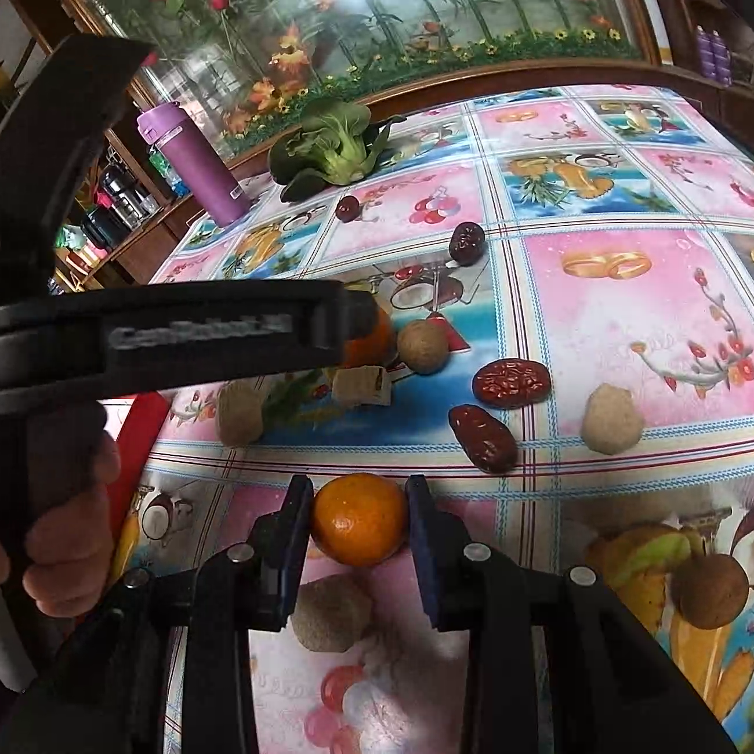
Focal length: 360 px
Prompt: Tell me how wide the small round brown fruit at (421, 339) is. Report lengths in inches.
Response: 0.9in.

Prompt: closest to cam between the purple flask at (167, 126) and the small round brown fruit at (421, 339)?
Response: The small round brown fruit.

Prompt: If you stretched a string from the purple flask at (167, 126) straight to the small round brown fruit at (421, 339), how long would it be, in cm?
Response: 46.1cm.

